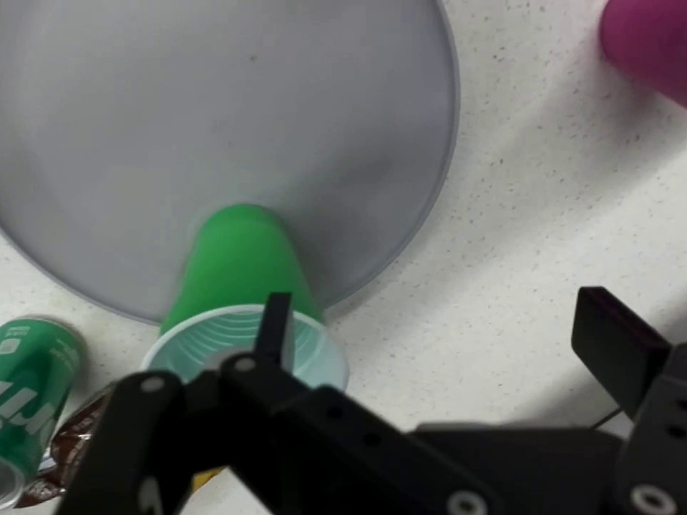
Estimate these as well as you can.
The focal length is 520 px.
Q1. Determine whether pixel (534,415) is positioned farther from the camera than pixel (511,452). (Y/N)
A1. Y

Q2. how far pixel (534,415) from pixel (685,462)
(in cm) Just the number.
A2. 43.3

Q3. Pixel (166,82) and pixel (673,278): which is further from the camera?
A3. pixel (673,278)

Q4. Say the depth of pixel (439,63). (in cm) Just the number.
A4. 28.3

